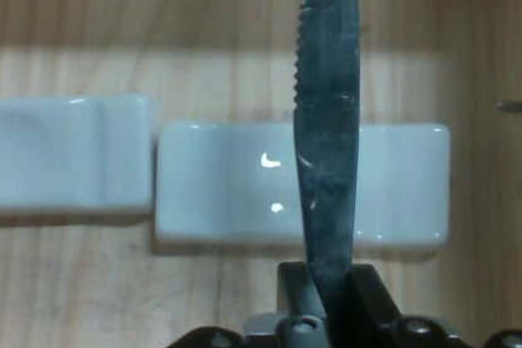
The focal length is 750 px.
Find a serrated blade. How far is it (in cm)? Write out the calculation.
Location: (328, 96)
Edges: (294, 87), (359, 88)
Size in pixels = √((359 − 294)² + (88 − 87)²) = 65 px
True size ≈ 1.4 cm
Distance from the camera = focal length × true size ÷ size in pixels = 750 × 1.4 ÷ 65 = 16.2 cm
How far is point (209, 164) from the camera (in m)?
0.277
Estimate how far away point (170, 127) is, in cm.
28.1
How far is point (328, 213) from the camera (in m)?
0.171
